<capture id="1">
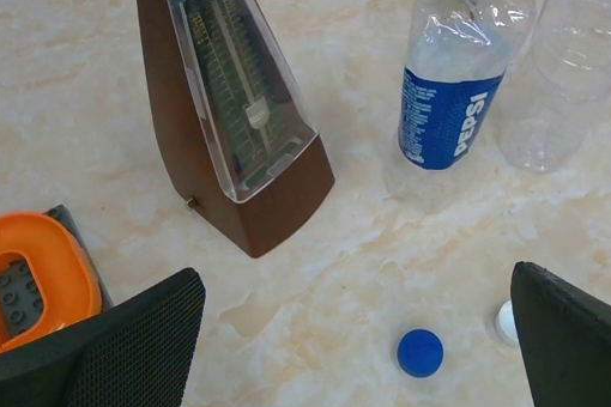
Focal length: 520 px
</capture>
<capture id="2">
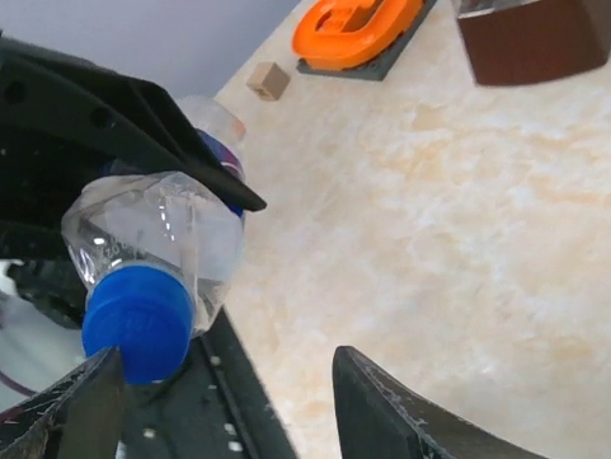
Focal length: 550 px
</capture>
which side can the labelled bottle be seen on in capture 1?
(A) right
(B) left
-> A
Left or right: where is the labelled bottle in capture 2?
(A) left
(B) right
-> A
